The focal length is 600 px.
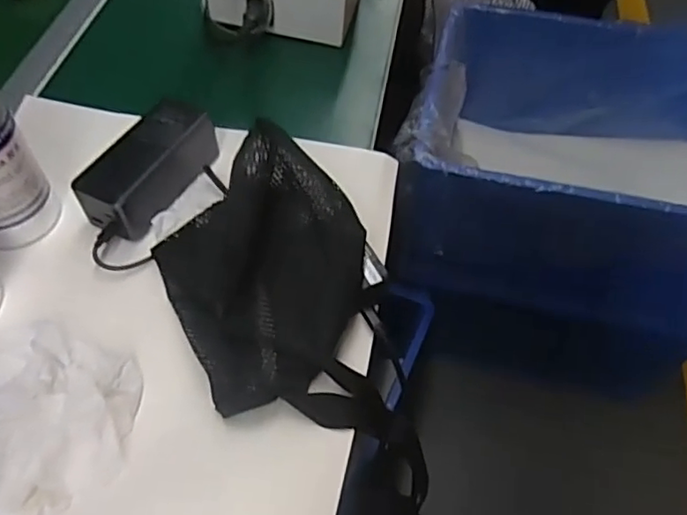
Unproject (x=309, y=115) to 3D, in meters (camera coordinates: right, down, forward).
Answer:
(-0.044, -0.185, 0.781)

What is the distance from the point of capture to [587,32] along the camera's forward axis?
1014mm

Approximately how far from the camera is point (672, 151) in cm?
106.2

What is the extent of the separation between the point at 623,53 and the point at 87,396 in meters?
1.007

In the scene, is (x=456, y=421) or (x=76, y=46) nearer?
(x=76, y=46)

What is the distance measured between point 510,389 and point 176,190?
76.9 cm

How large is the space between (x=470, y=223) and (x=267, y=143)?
600 mm

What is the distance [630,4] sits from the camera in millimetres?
1960

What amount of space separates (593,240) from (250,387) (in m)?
0.700

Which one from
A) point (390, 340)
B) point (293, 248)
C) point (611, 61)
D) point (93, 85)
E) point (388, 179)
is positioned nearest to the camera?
point (293, 248)

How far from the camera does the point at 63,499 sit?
37.0 cm

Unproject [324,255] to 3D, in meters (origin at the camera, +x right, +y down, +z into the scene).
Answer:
(-0.014, -0.002, 0.451)

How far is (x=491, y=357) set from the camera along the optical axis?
108.7cm

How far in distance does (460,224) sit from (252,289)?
62.8 cm

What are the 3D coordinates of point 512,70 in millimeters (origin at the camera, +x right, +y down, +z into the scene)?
(313, -346, 1092)

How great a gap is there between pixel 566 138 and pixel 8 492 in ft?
3.523

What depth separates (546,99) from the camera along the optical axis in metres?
1.116

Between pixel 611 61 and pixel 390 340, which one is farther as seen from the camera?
pixel 611 61

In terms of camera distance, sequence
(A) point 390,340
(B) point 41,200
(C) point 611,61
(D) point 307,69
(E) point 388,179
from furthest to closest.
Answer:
(C) point 611,61
(A) point 390,340
(D) point 307,69
(E) point 388,179
(B) point 41,200

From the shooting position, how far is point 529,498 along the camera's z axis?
1.051 meters

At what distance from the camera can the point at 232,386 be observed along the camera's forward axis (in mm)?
424

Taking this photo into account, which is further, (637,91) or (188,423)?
(637,91)

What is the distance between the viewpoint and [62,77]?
0.645 metres
